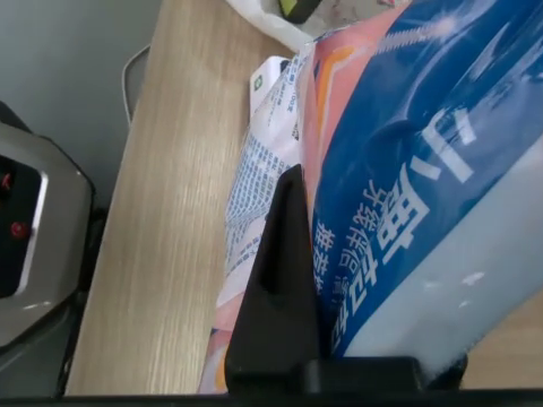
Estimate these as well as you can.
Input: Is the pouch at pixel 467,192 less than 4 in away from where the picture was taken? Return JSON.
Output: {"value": true}
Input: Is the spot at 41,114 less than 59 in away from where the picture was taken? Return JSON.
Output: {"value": true}
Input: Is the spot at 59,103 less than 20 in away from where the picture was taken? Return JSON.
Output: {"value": false}
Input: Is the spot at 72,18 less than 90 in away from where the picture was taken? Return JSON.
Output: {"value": true}
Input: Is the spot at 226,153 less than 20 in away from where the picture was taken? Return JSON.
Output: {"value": true}
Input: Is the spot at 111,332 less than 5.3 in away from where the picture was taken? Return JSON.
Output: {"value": false}
